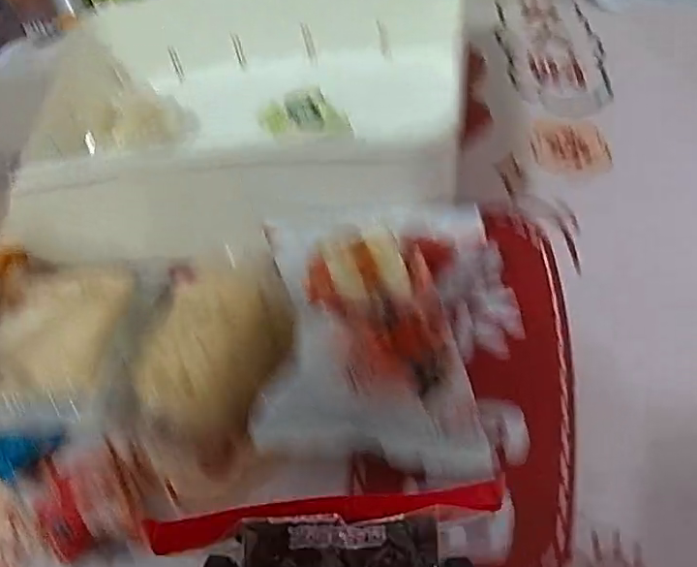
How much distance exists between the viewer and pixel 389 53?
17.50 inches

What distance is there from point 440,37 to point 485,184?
6.34 inches

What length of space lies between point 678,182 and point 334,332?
24.0 cm

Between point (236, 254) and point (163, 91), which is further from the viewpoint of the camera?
point (163, 91)

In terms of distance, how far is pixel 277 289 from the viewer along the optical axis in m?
0.268

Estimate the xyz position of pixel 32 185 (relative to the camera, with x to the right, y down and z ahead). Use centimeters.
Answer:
(-16.4, -5.9, 28.0)

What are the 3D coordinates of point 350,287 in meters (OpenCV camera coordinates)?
(0.001, 0.002, 0.236)

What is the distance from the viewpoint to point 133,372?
25.6 cm

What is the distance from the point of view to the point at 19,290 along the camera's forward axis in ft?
0.967

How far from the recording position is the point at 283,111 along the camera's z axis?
39.0 centimetres

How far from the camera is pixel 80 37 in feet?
1.435

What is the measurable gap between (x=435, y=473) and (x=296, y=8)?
14.34 inches

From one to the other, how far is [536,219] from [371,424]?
0.527ft

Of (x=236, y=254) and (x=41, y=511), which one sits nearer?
(x=41, y=511)

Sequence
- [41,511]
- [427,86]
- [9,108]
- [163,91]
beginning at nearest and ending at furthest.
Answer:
[9,108] → [41,511] → [427,86] → [163,91]

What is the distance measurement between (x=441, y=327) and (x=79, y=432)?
0.180 meters

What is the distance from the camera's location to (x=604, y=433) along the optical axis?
0.743 ft

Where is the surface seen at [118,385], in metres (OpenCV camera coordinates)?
(-0.103, 0.042, 0.247)

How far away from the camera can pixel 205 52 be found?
0.469 metres

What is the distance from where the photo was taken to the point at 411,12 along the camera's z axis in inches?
16.37

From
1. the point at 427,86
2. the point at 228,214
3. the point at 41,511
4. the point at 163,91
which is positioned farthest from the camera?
the point at 163,91

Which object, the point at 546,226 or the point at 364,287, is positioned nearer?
the point at 364,287

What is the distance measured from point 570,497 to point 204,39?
0.435 meters
